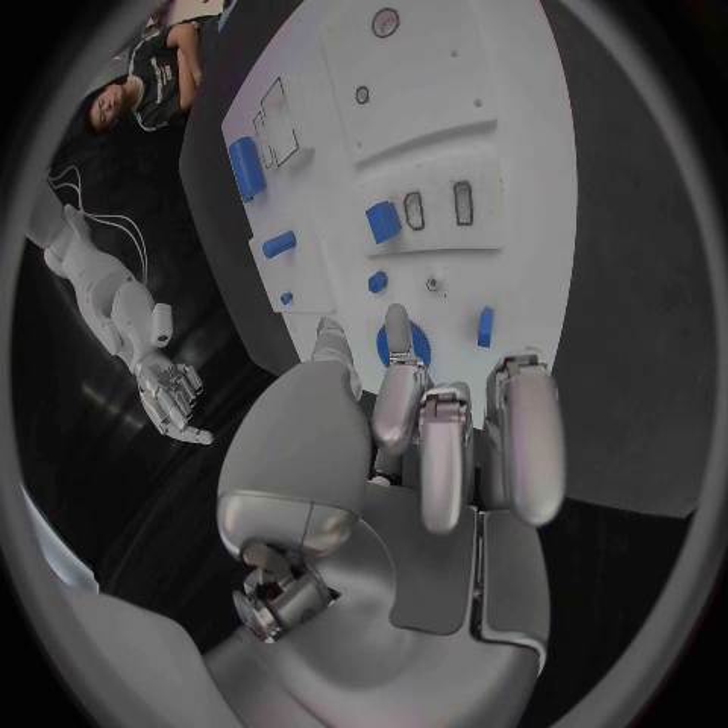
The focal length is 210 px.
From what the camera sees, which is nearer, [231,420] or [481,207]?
[481,207]

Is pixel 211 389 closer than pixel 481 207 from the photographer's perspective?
No

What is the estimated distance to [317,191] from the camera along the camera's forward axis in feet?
0.581

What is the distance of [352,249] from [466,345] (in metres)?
0.131

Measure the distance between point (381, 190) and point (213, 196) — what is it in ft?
1.283

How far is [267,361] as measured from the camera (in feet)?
1.566

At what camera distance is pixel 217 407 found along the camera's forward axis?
0.923 metres

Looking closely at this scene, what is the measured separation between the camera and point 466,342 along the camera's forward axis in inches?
6.76

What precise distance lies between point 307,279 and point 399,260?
0.391 ft

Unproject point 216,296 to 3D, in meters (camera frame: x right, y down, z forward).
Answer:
(-0.751, -0.273, 0.835)

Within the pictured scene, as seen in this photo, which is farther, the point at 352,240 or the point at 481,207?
the point at 352,240

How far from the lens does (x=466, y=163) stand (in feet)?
0.323

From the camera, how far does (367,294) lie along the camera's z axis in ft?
0.692

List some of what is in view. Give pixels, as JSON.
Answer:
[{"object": "board", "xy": [455, 62]}]

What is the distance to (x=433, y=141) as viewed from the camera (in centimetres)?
10.7

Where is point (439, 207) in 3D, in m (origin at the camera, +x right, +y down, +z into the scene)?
(0.050, -0.089, 0.123)

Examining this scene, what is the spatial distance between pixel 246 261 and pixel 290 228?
0.584 feet

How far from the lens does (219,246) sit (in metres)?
0.360
